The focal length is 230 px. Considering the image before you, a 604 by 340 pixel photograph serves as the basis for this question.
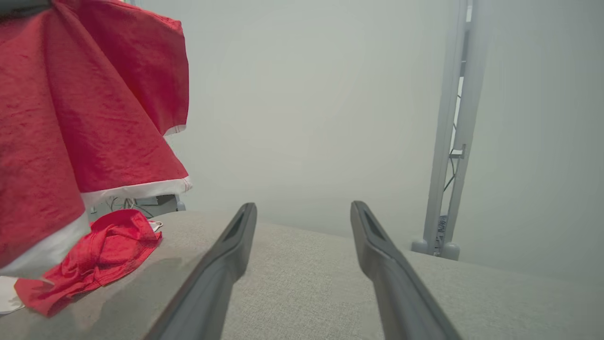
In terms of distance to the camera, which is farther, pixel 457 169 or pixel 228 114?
pixel 228 114

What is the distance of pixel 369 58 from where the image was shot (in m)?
0.549

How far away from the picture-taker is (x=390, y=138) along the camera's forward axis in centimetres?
58.2

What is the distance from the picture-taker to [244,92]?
72.1 cm

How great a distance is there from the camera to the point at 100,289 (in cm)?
32.1

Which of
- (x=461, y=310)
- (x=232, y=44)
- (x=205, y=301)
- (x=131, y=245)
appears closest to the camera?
(x=205, y=301)

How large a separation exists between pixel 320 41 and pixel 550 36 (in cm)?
45.9

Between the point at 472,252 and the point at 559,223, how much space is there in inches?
7.27

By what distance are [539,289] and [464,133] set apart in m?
0.349

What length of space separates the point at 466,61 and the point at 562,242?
0.446 meters

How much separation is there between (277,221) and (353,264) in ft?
1.631

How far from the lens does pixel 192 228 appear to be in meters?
0.496

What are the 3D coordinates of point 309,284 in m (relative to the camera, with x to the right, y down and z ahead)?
(0.010, 0.126, 0.305)

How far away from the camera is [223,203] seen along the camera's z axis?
2.989 ft

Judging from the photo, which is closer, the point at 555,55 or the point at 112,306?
the point at 112,306

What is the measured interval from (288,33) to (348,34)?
16.2cm

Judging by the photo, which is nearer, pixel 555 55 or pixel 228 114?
pixel 555 55

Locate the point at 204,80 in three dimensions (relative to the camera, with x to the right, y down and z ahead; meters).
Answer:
(-0.323, -0.360, 0.771)

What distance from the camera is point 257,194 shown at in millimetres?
821

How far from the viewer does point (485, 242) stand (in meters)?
0.563

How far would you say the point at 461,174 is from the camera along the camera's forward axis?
0.544m

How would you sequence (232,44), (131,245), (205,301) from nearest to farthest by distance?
(205,301), (131,245), (232,44)

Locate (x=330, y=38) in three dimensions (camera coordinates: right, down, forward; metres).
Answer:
(0.070, -0.370, 0.572)
